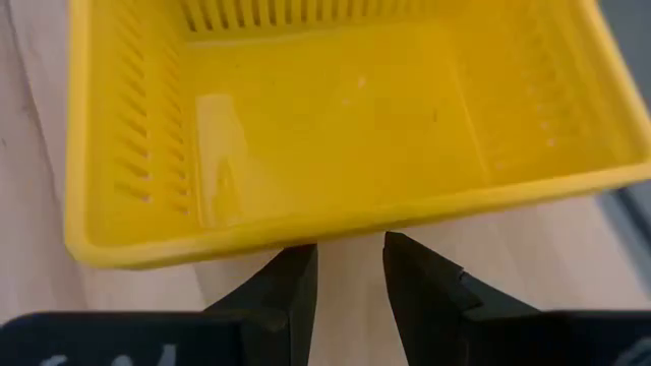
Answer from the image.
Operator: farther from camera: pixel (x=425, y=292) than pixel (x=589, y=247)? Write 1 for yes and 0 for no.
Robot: 0
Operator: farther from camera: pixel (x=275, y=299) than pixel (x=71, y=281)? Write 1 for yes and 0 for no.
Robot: 0
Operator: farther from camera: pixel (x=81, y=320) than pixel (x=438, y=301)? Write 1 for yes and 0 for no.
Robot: 0
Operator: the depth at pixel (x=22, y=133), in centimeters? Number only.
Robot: 30.0
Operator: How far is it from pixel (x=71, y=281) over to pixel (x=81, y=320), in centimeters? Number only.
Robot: 31.0
